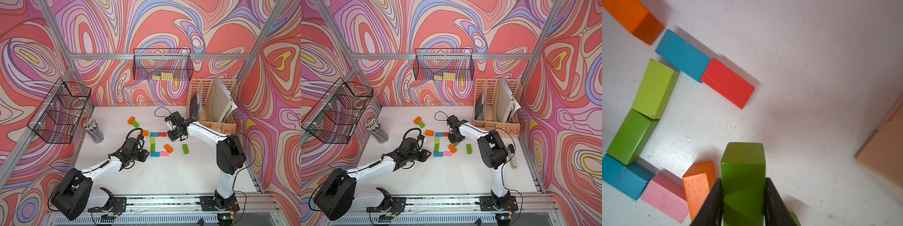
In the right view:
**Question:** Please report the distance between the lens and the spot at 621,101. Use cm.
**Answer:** 15.4 cm

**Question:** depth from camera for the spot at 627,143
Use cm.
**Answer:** 14.5 cm

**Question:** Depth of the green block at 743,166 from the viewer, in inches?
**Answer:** 3.2 in

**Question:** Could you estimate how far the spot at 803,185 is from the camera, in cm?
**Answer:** 17.9 cm

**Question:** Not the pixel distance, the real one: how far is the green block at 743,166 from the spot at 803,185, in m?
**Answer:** 0.139 m

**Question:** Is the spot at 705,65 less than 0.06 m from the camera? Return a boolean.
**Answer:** false

